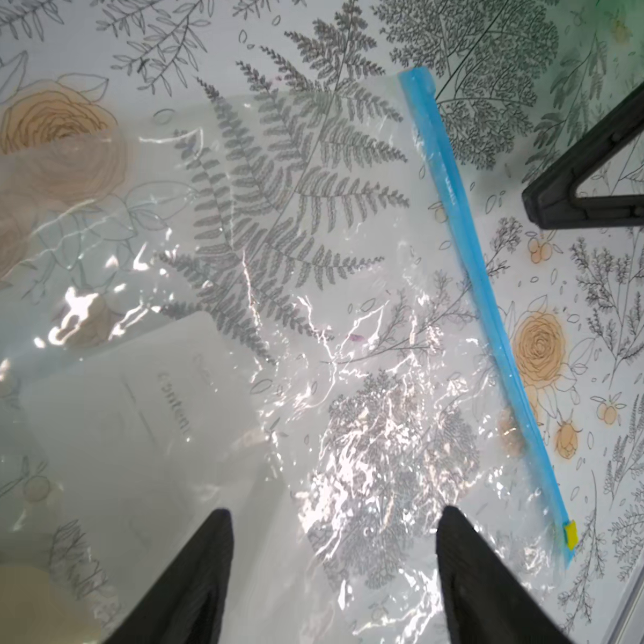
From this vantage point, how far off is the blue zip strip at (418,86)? 17.5 centimeters
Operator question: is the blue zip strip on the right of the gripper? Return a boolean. True
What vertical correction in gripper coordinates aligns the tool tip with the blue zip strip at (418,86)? 10.3 centimeters up
